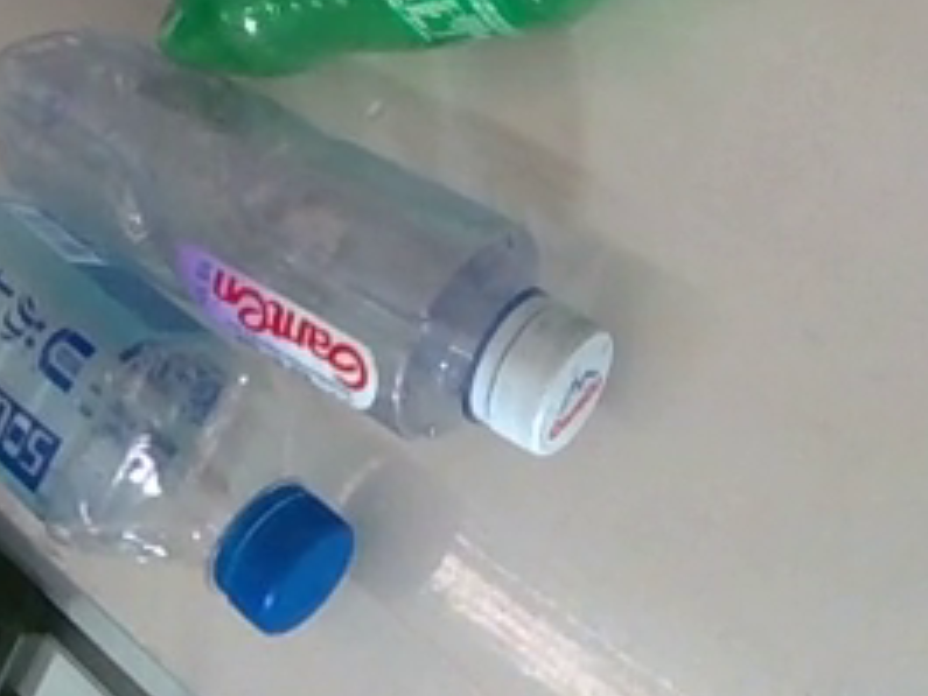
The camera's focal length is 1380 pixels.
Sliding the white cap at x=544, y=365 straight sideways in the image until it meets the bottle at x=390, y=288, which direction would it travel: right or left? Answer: left
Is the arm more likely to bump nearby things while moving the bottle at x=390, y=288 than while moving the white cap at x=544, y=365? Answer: yes
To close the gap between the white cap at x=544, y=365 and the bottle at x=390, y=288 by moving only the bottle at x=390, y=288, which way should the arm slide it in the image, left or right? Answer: right
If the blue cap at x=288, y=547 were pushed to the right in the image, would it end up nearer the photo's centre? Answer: yes
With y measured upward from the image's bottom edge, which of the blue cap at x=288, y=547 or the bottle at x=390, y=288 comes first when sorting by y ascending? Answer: the blue cap
